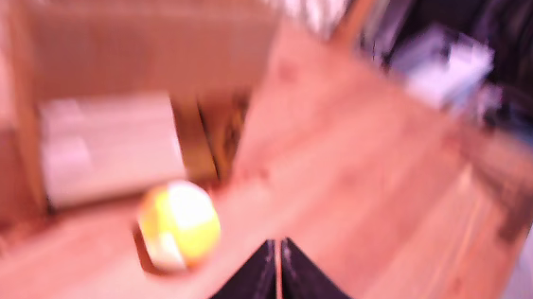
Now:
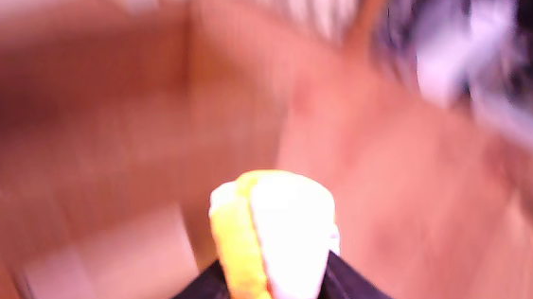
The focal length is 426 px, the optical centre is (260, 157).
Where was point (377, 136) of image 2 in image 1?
[352, 108]
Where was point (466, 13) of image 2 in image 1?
[445, 54]
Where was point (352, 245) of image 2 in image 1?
[321, 180]
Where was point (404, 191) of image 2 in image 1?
[371, 150]
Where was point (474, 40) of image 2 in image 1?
[452, 77]
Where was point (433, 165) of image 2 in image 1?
[398, 135]
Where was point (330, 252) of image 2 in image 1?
on the gripper
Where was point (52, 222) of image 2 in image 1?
[84, 57]
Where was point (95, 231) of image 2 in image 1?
[113, 83]
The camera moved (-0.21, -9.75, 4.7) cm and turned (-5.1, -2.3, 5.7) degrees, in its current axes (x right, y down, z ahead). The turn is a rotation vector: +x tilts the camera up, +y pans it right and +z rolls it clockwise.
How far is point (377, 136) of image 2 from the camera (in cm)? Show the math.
In image 1: (352, 108)
Lens distortion: small
Corrected for the turn = (352, 108) rotated by (5.1, 2.3, -5.7) degrees = (364, 58)
Disparity in y = 58 - 136 = -78 px
Pixels from centre = 58 - 157 = -99 px
Depth = (focal length × move down - pixels from centre × move ahead) / disparity = (426 × (-9.75) - (-99) × 4.7) / (-78) = (-4153.5 - (-465.3)) / (-78) = -3688.2 / (-78) = 47.3 cm
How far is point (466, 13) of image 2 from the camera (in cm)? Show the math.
In image 1: (445, 54)
Lens distortion: small
Corrected for the turn = (445, 54) rotated by (5.1, 2.3, -5.7) degrees = (458, -9)
Disparity in y = -9 - 13 = -22 px
Pixels from centre = -9 - 157 = -166 px
Depth = (focal length × move down - pixels from centre × move ahead) / disparity = (426 × (-9.75) - (-166) × 4.7) / (-22) = (-4153.5 - (-780.2)) / (-22) = -3373.3 / (-22) = 153.3 cm
